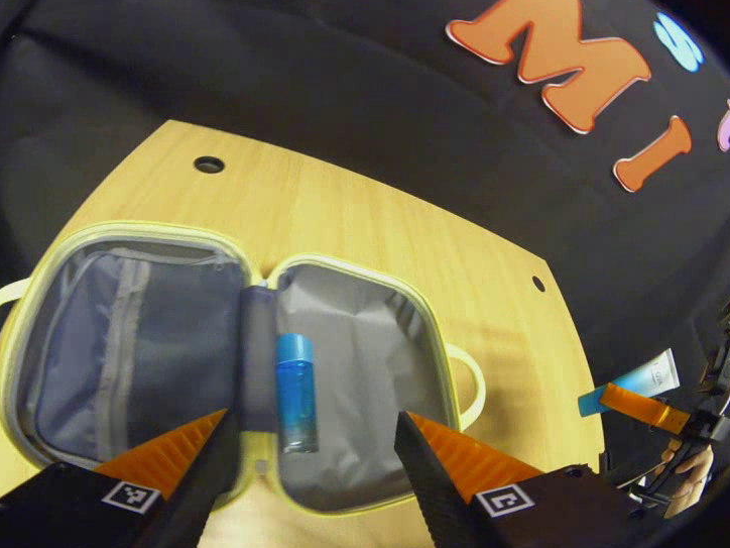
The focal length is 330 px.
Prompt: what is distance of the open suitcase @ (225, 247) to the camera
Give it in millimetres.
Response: 330 millimetres

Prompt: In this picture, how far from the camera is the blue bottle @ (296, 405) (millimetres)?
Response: 283 millimetres

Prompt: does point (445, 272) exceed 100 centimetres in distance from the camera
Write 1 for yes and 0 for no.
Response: 0

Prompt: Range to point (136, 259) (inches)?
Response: 11.2 inches

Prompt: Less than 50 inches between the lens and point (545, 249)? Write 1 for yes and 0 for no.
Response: 1

